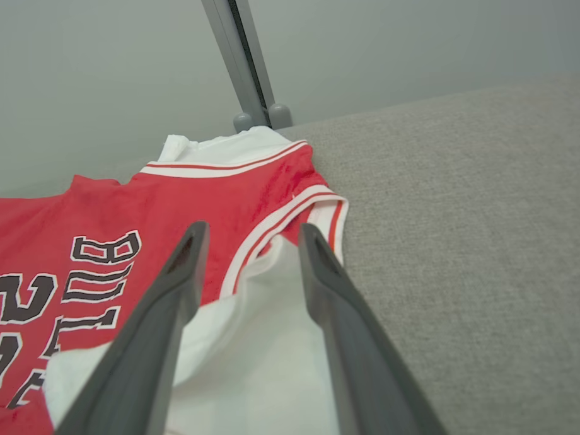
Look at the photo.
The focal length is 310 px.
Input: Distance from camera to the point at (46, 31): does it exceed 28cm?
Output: yes
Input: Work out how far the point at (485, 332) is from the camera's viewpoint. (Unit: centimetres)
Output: 14cm
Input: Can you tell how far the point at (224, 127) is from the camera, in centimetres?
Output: 59cm
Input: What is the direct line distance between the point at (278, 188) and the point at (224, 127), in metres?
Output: 0.42m
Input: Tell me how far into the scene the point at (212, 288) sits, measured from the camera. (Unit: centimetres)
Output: 17cm
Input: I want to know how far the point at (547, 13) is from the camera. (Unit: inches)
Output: 17in
